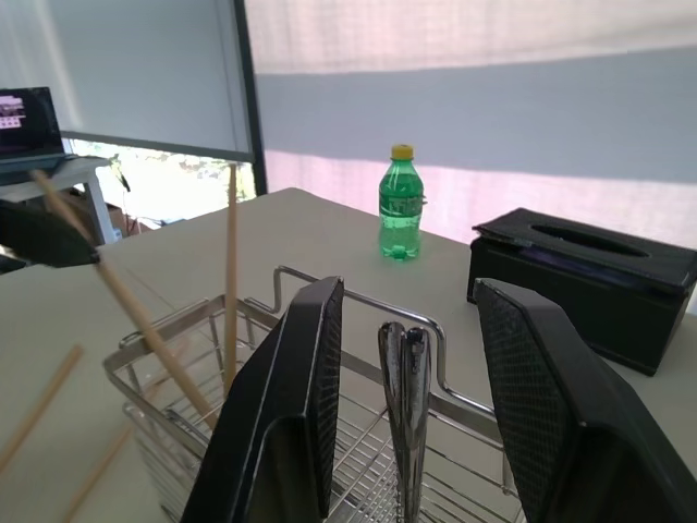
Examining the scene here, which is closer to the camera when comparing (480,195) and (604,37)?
(604,37)

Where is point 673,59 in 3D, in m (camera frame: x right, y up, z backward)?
(0.473, 0.289, -0.611)

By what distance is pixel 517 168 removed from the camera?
830 mm

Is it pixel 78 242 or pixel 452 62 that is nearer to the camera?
pixel 78 242

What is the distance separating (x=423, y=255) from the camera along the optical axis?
644 mm

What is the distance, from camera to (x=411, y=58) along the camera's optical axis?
2.885 feet

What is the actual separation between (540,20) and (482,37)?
4.04 inches

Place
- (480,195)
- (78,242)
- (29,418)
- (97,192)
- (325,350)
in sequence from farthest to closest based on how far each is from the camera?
(97,192) → (480,195) → (29,418) → (78,242) → (325,350)

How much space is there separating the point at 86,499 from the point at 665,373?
51.2cm

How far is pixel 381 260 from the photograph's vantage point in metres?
0.64

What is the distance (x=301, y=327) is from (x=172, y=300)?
52.6 centimetres

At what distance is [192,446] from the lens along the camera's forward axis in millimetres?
205

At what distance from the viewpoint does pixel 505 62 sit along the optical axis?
30.11 inches

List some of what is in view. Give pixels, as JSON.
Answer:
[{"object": "spoon handle", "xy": [404, 403]}]

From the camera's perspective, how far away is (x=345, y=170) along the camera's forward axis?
1.13 meters

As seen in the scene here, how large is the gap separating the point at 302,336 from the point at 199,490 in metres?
0.03

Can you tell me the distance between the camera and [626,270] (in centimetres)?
41.5

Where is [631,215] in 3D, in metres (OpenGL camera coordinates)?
(0.495, 0.079, -0.734)
